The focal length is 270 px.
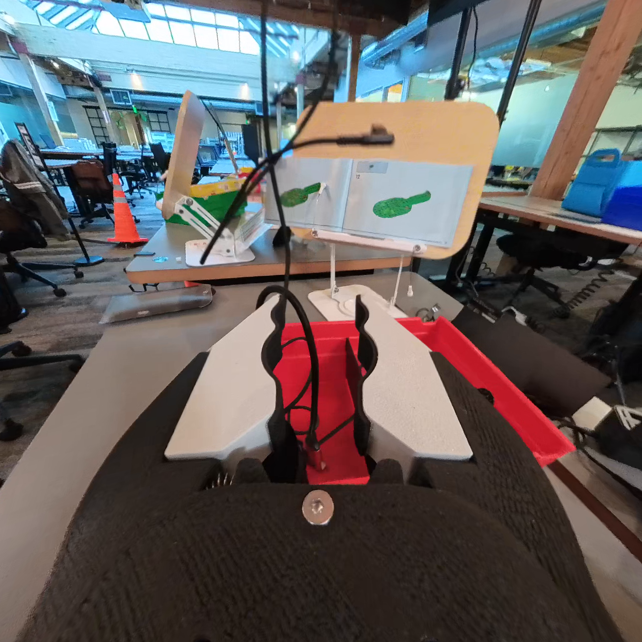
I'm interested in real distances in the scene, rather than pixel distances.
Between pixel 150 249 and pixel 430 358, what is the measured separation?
0.86m

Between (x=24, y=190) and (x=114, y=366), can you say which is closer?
(x=114, y=366)

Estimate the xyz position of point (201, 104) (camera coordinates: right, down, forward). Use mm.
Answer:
(-252, -458, 570)

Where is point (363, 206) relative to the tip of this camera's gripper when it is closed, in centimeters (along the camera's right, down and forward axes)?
(7.7, -19.3, 33.3)

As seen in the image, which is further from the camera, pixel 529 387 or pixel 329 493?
pixel 529 387

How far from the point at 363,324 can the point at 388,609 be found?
0.261 feet

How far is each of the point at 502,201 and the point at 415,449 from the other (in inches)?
93.66

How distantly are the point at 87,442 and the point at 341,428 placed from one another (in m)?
0.30

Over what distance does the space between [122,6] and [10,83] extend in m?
2.69

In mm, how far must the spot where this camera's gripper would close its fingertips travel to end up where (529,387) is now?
450

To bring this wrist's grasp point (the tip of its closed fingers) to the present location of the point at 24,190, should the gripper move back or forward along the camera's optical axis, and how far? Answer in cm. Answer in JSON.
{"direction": "forward", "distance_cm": 149.3}

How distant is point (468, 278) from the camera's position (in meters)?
2.42

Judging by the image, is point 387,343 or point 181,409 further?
point 387,343

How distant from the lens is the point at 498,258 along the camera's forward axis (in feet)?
10.44

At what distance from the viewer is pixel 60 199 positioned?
1961 mm

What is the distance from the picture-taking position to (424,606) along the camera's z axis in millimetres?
39

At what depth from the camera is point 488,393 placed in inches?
11.93

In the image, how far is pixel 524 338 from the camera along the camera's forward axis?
45.7 cm

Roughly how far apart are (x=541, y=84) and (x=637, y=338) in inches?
147.53

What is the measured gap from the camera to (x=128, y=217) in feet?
9.88

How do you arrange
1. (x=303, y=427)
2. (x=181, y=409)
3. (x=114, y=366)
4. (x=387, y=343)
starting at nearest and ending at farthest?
1. (x=181, y=409)
2. (x=387, y=343)
3. (x=303, y=427)
4. (x=114, y=366)

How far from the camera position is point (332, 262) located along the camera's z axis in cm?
58.5

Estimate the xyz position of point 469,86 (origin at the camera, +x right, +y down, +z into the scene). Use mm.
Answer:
(2375, -3742, 4303)

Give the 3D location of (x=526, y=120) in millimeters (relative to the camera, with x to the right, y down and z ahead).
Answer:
(2691, -2625, 3528)

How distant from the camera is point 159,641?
37 millimetres

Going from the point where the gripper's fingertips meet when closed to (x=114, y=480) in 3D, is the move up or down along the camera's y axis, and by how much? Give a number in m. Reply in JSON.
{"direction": "down", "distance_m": 0.048}

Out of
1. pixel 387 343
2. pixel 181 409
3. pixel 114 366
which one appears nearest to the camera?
pixel 181 409
